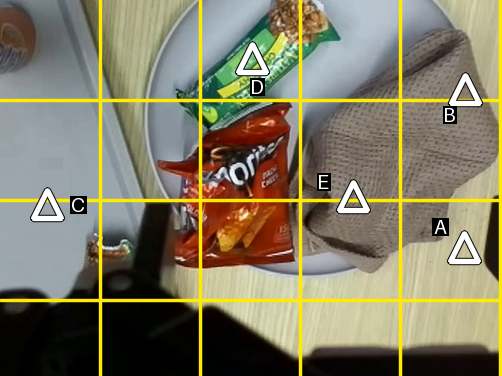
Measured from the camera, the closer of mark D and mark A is mark D.
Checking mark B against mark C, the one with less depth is mark B.
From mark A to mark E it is 154 millimeters.
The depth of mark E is 424 millimeters.
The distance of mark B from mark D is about 153 millimeters.
